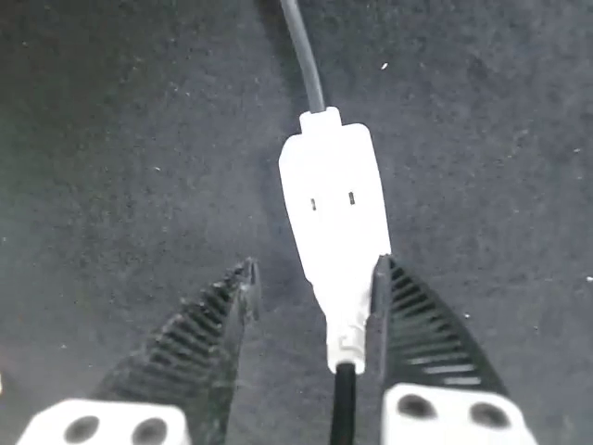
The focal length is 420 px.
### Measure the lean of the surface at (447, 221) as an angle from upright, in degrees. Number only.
90

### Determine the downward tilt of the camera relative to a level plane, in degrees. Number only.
62

